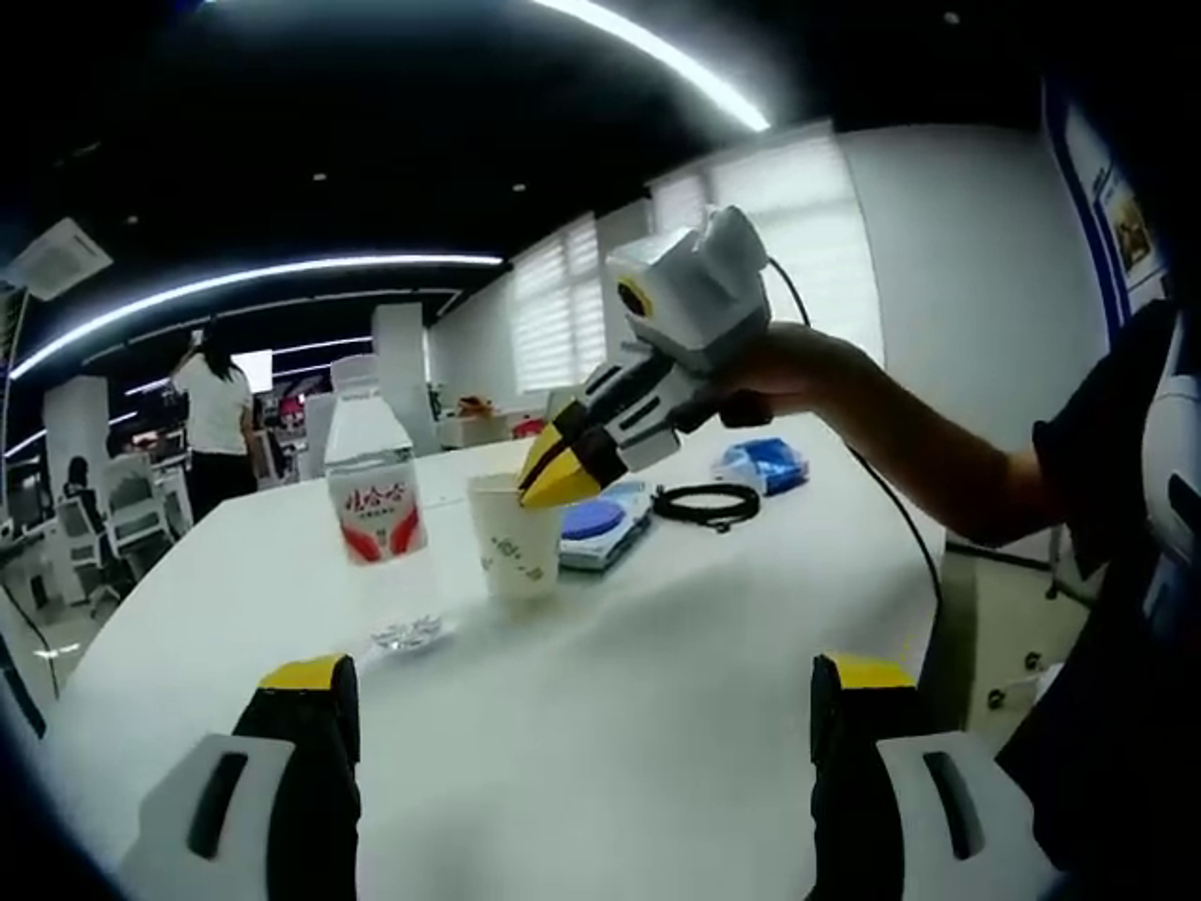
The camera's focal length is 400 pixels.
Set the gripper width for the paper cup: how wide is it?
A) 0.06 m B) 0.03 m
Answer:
A)
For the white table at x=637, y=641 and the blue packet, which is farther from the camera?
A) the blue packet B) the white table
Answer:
A)
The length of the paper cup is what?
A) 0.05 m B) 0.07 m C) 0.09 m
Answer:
C)
